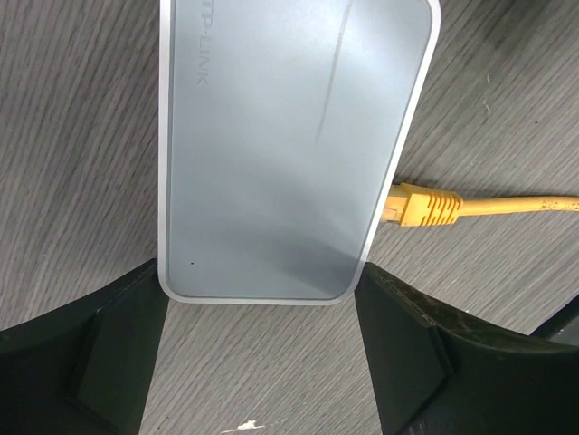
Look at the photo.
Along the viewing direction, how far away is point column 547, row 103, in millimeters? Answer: 142
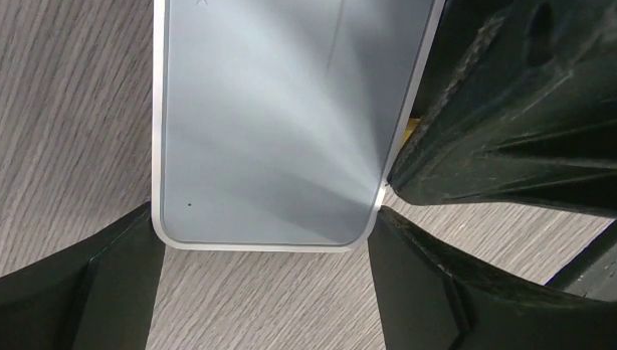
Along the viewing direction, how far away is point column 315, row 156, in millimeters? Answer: 122
